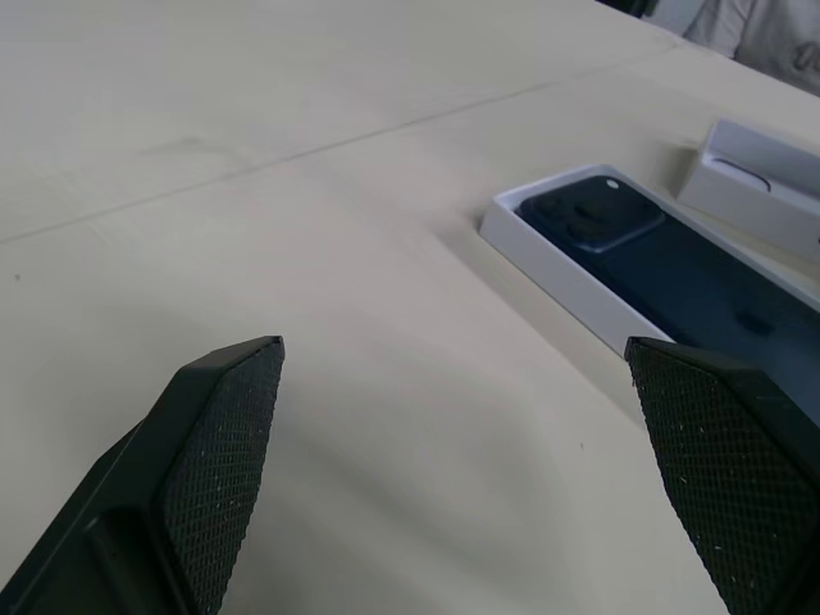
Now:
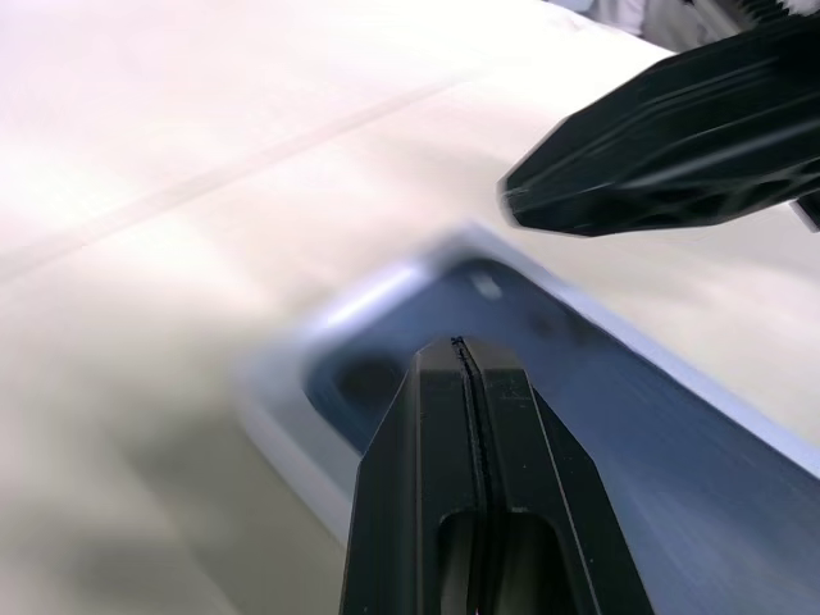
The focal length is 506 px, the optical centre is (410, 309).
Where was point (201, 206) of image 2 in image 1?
[415, 129]
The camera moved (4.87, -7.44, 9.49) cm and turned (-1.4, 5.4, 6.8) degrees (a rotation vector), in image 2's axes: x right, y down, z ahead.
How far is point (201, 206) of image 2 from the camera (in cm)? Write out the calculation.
Match in image 1: (415, 129)
Lens distortion: small
Without the rotation = (415, 129) rotated by (1.4, -5.4, -6.8) degrees = (345, 117)
Shift in x = 345 - 201 = 144 px
Pixels from centre = 345 - 410 = -65 px
Depth = (focal length * move right - pixels from centre * move ahead) / shift = (506 * 4.87 - (-65) * 9.49) / 144 = (2464.22 - (-616.85)) / 144 = 3081.07 / 144 = 21.4 cm
